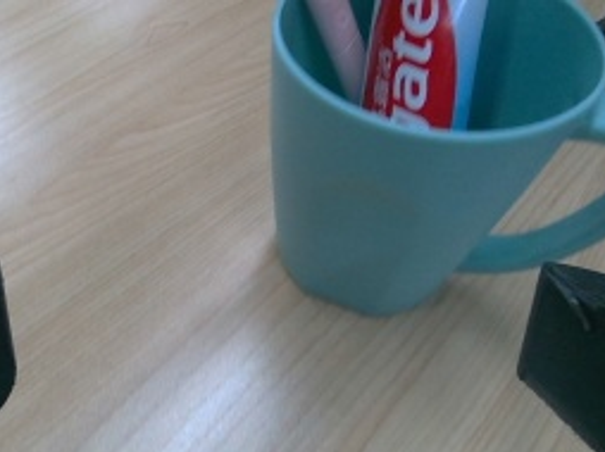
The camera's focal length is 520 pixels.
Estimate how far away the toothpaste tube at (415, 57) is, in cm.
14.3
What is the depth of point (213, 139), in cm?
26.1
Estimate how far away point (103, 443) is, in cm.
18.2
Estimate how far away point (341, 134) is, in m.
0.130
